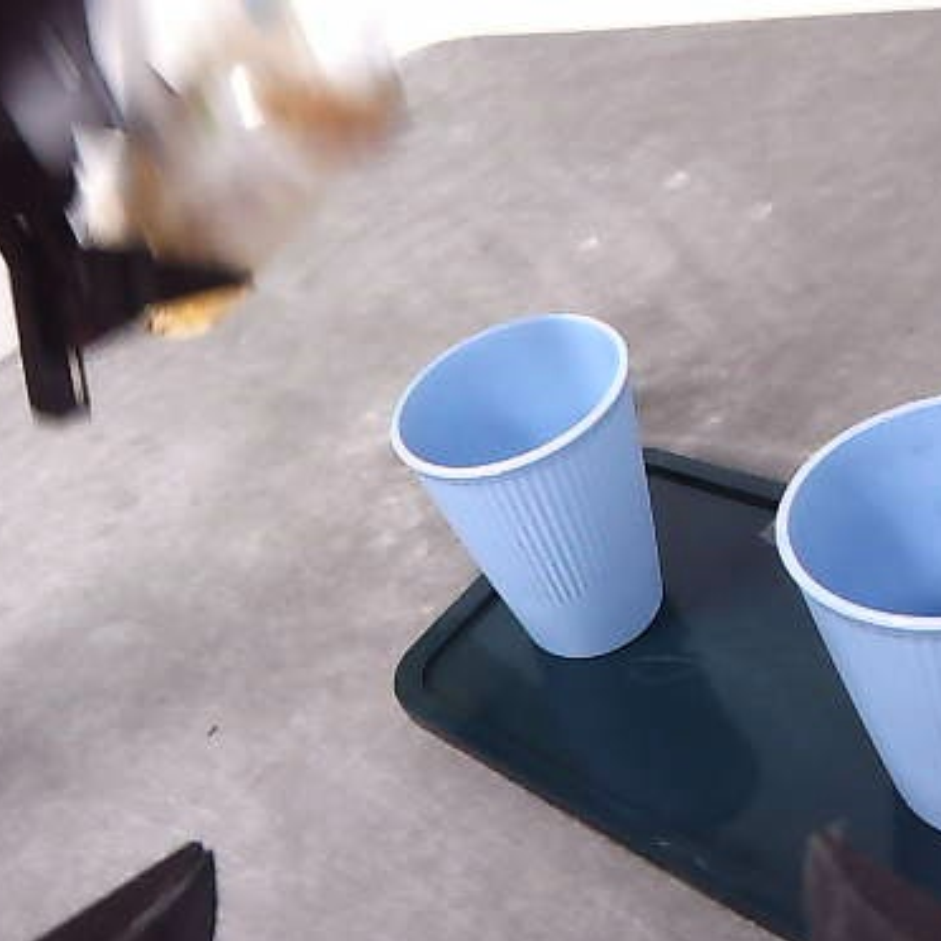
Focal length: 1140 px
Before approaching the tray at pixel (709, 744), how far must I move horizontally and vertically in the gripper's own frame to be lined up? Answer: Right: 65 mm and down: 104 mm
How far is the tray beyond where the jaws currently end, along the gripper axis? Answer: About 223 mm
